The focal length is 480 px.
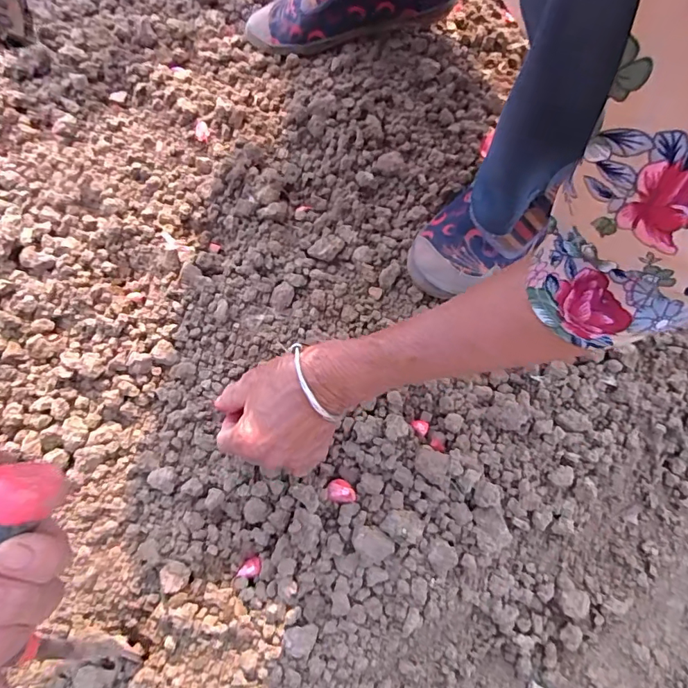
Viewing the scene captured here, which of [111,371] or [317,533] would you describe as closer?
[317,533]

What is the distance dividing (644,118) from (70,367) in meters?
0.459

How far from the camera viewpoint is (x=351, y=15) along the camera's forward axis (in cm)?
52.0

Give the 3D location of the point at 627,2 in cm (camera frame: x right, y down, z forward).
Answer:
(8.7, -10.5, 14.5)

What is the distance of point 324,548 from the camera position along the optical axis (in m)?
0.406

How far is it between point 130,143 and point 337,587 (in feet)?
1.607

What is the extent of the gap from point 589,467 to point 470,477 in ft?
0.375

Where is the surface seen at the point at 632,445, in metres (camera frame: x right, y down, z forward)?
(0.265, 0.093, 0.441)

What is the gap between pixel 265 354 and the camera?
453 mm

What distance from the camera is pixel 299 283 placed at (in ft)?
1.530

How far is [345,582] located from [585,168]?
361mm

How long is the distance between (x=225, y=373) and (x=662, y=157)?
37.3cm

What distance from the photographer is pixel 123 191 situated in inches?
19.41

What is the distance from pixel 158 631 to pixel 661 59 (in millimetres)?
476

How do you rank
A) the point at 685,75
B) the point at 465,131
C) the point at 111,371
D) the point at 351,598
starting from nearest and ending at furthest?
the point at 685,75, the point at 351,598, the point at 111,371, the point at 465,131

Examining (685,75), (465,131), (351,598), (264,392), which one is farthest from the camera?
(465,131)

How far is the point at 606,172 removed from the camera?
176mm

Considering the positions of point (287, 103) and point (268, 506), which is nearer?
point (268, 506)

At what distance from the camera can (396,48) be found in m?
0.557

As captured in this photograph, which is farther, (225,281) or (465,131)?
(465,131)

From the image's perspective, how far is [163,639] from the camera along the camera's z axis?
1.288 ft

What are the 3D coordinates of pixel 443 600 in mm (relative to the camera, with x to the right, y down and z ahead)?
(82, 211, 398)

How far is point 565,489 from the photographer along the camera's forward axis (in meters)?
0.433
